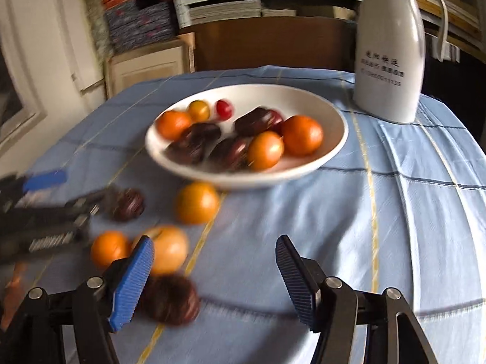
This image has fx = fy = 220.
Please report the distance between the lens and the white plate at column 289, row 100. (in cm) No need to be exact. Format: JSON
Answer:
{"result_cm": 33}
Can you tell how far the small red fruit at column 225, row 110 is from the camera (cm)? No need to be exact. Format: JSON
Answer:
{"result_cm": 32}
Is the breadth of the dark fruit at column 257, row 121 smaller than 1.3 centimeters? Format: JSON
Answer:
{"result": false}
